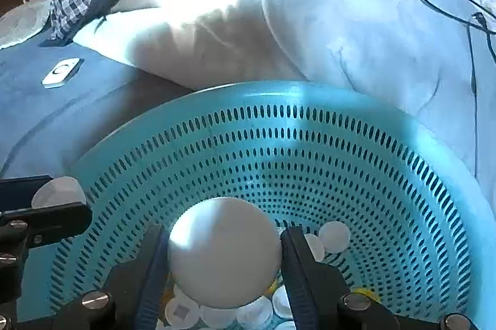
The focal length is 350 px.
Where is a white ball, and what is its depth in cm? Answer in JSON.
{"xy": [225, 244], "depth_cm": 10.6}
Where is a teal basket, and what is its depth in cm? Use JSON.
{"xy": [310, 153], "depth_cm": 35.1}
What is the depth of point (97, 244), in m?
0.294
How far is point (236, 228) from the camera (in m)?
0.108
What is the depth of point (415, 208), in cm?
26.3
